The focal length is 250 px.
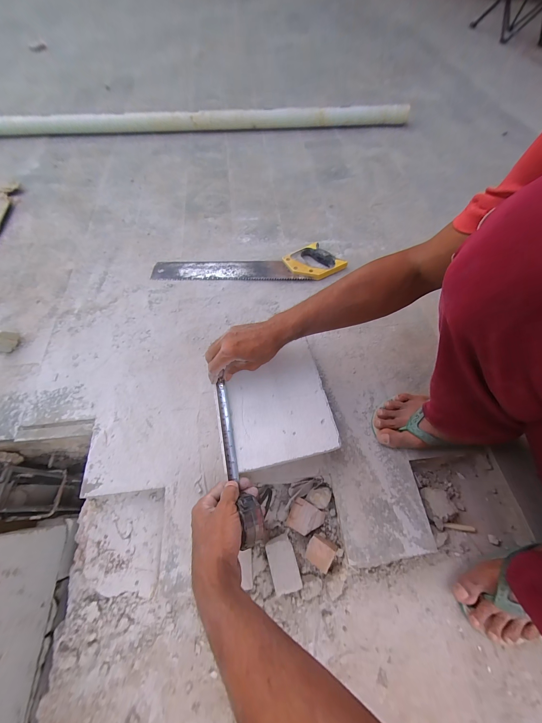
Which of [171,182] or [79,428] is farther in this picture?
[171,182]

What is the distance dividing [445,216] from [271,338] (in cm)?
81.3

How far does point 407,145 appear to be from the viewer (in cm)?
101.6

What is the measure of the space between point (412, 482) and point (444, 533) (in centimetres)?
9.8

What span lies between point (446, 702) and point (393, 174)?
1334 millimetres

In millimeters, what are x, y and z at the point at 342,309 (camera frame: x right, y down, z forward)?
(115, -83, 405)

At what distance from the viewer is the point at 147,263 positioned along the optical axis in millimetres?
710

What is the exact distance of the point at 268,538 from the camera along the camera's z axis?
46.0 cm

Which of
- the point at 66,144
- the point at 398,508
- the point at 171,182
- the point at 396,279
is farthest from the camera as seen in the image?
the point at 66,144

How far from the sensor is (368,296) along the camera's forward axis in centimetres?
39.3

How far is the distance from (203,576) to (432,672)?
0.43m

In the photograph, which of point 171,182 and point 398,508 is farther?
point 171,182

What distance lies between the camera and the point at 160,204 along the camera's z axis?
82.0 cm

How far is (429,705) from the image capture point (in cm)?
37.6

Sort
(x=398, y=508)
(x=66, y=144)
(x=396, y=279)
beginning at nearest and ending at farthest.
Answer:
(x=396, y=279) < (x=398, y=508) < (x=66, y=144)

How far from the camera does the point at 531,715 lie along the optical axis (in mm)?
361

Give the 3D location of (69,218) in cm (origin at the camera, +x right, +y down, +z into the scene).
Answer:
(-62.4, -44.4, 78.3)

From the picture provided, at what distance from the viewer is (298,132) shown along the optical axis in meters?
1.07

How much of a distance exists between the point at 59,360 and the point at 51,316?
0.444ft

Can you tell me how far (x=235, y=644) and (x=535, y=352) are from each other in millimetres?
326

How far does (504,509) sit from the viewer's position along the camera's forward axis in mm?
470

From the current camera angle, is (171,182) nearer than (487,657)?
No

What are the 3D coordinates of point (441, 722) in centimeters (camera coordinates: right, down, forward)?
(24.9, 52.5, 36.7)
